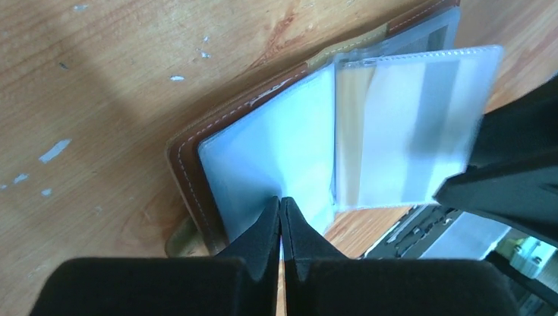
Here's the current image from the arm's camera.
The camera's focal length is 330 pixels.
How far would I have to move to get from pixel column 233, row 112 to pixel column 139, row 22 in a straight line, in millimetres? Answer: 38 millimetres.
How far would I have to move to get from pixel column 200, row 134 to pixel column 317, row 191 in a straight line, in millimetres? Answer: 76 millimetres.
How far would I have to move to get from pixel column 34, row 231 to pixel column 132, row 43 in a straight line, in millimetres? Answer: 62 millimetres.
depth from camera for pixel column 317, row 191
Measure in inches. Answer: 6.4 inches.
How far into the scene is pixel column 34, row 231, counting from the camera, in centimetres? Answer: 9.6 centimetres.
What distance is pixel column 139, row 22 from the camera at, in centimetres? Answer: 8.4 centimetres.
